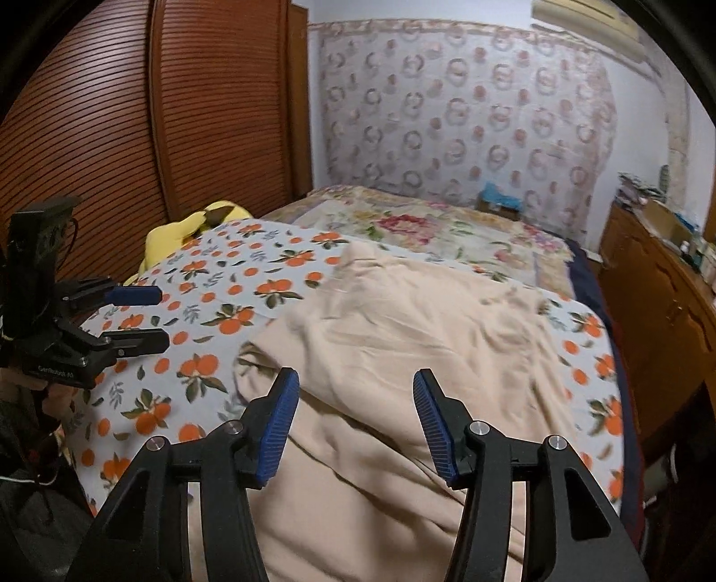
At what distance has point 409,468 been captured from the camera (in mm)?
143

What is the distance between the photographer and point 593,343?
0.782ft

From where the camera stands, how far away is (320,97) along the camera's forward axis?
1.767 m

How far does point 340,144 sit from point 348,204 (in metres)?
1.061

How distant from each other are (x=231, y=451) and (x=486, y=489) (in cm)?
6.8

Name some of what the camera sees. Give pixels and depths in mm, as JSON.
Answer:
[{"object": "slatted wooden wardrobe", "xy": [157, 133], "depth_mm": 575}, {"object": "beige garment", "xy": [403, 340], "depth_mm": 209}, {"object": "yellow plush toy", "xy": [187, 228], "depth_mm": 592}]

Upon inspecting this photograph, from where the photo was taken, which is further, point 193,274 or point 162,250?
point 162,250

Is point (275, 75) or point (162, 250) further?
point (275, 75)

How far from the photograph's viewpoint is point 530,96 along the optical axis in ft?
3.807

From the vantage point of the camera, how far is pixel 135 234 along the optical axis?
65.7 centimetres

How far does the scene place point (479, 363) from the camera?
206 millimetres

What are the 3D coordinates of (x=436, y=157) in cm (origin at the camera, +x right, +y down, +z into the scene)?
(56.8, -105.6, 173.5)

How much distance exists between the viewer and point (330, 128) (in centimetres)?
191.9

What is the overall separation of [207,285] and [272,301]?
10.3 centimetres

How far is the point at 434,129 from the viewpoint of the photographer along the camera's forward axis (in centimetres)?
161.7

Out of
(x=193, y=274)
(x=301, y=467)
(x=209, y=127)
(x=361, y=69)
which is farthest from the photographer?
(x=361, y=69)

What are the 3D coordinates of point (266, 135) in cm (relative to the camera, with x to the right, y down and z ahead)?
(-39.3, -76.0, 103.8)

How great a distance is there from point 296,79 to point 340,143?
0.997m
